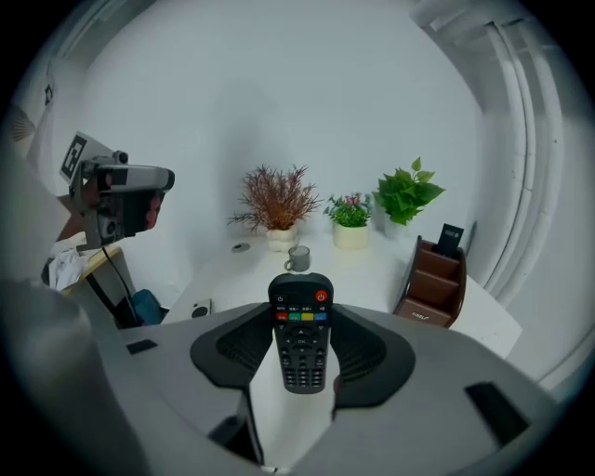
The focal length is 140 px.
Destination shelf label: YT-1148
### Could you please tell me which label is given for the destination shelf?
YT-1148

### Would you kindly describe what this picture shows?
A gripper holds a black remote control above a white table with potted plants, a grey mug and a brown organiser, in front of a pale wall.

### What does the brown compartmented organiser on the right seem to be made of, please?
Wood or leather-like material

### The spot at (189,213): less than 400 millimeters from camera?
No

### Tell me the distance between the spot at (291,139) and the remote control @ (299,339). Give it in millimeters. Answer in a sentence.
The spot at (291,139) and the remote control @ (299,339) are 567 millimeters apart.

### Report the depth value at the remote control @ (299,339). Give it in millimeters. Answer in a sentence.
From the lens, the remote control @ (299,339) is about 92 millimeters away.

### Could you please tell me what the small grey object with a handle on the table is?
A mug

